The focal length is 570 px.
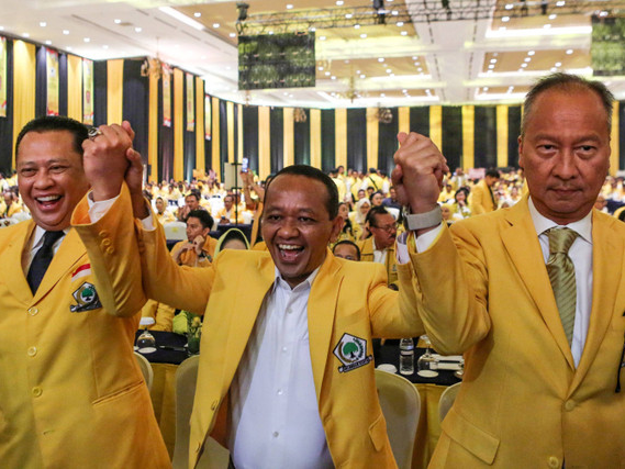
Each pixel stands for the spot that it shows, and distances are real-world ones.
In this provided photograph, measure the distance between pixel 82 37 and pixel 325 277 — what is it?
15.6 metres

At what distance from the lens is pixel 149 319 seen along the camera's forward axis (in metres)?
3.65

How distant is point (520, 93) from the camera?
2382 centimetres

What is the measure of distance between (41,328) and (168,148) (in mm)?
18487

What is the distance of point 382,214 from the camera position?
512 cm

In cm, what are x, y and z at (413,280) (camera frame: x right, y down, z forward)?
(20, 9, 112)

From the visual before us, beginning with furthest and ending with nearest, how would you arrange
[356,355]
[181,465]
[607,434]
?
[181,465], [356,355], [607,434]

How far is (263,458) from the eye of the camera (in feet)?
4.75

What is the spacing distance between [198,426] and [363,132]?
26729mm

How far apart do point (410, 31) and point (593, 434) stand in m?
14.4

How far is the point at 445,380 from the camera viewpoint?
2.80 meters

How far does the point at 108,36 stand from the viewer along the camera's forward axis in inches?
578

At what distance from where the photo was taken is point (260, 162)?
87.5 feet

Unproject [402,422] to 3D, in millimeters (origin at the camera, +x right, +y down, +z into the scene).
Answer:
(333, 693, 2098)

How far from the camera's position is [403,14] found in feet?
40.4

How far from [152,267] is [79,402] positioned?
0.40 m

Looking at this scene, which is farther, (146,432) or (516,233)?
(146,432)

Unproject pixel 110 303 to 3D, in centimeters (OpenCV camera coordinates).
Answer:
(-46, 16, 131)

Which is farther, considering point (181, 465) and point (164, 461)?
point (181, 465)

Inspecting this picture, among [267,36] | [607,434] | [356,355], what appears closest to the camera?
[607,434]

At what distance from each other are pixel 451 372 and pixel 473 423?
1.77 m

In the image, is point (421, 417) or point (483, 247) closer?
point (483, 247)

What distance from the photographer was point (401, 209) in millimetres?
1119
